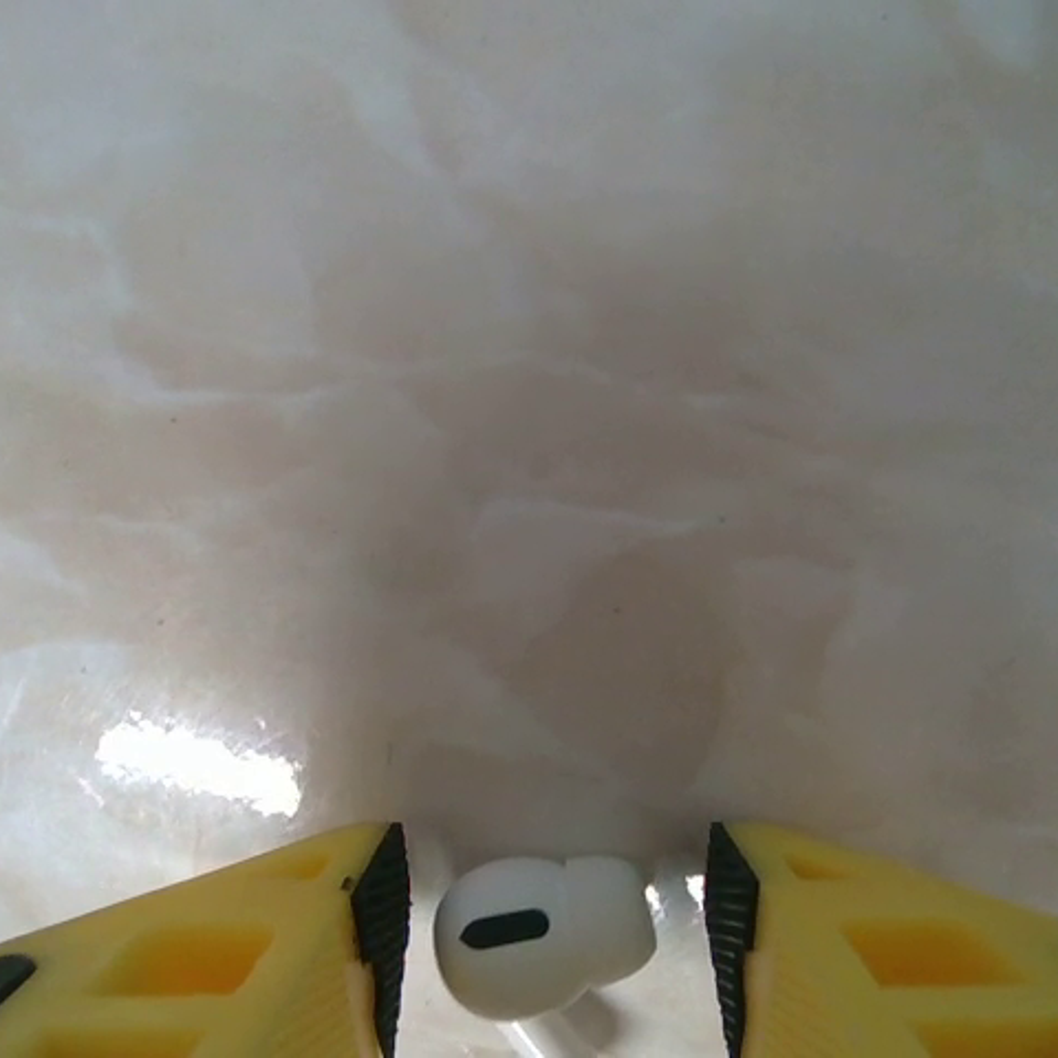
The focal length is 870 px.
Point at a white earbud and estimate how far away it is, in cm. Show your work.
Pixel: (532, 931)
Opposite edges: (436, 957), (647, 909)
Apparent size = √((647 − 436)² + (957 − 909)²) = 216 px
Physical size ≈ 2.2 cm
Distance = focal length × physical size / apparent size = 870 × 2.2 / 216 = 8.9 cm
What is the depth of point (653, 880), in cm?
9.5
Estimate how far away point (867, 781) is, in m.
0.09
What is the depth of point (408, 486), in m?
0.09
